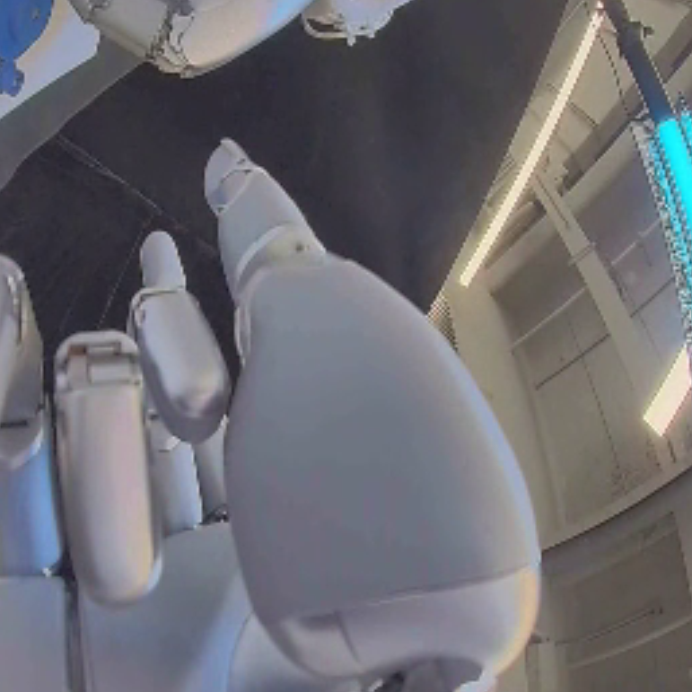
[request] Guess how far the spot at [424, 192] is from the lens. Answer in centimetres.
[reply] Its depth is about 112.0 cm.
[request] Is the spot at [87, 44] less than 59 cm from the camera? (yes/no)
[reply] yes
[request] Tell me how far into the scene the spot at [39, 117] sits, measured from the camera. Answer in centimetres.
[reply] I'd estimate 22.7 cm.
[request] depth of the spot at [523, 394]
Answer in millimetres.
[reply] Close to 2595 mm.
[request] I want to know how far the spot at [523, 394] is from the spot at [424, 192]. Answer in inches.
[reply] The distance is about 76.6 in.
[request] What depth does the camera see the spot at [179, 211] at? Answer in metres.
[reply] Close to 0.885 m.
